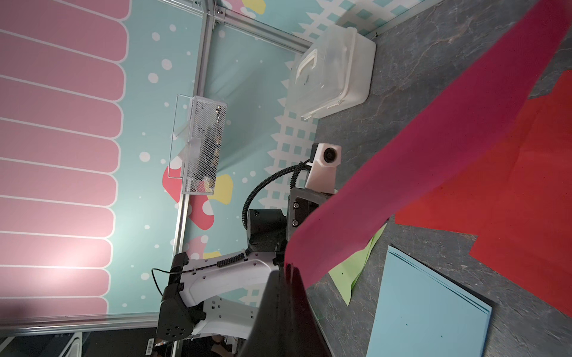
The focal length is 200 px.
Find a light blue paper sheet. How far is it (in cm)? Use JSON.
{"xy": [432, 320], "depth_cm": 28.6}
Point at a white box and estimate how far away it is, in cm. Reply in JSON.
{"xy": [330, 73], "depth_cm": 45.7}
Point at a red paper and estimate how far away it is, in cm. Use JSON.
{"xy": [513, 229], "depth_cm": 22.3}
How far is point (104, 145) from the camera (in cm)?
60.9
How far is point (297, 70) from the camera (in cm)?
59.7
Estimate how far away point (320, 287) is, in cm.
56.4
